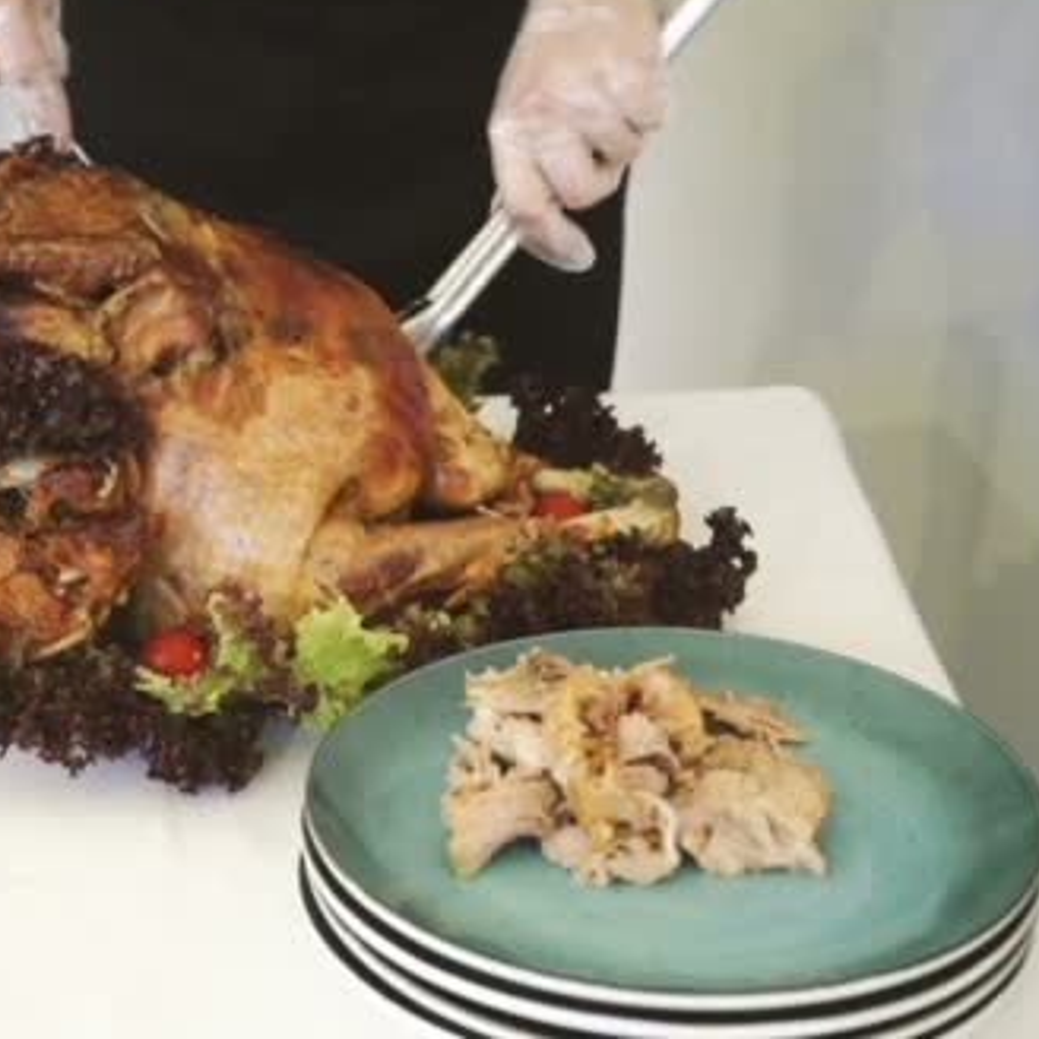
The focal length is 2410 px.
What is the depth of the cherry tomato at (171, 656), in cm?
105.6
